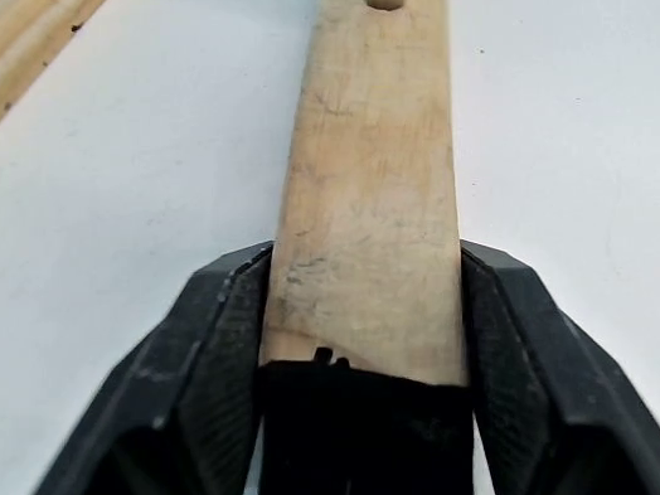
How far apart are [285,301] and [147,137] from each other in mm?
68

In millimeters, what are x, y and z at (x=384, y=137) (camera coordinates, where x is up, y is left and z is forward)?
(28, -14, 96)

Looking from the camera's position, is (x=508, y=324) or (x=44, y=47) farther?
(x=44, y=47)

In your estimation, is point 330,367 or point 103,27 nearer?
point 330,367

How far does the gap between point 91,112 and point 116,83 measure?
0.040 feet

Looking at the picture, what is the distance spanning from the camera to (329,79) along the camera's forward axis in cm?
10.5

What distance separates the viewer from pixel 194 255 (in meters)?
0.096

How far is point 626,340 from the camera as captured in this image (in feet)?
0.281

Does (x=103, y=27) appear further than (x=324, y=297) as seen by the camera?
Yes

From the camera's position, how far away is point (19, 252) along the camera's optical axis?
99 millimetres

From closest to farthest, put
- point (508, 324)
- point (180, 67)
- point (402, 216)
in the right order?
point (508, 324) → point (402, 216) → point (180, 67)

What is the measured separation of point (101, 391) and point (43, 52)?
120mm

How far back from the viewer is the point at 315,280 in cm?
8.1

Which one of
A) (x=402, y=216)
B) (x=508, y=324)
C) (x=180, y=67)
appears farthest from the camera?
(x=180, y=67)

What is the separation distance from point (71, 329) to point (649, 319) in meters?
0.135

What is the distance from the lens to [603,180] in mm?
104

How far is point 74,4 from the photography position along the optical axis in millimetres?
132

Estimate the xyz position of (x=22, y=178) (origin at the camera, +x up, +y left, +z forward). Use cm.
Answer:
(1.9, 8.2, 10.8)

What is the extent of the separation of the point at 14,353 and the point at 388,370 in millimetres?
81

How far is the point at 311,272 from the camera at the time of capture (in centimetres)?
8.1

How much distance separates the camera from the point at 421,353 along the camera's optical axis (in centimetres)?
7.3

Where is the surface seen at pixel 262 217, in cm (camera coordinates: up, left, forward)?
(0.8, 1.7, 9.9)
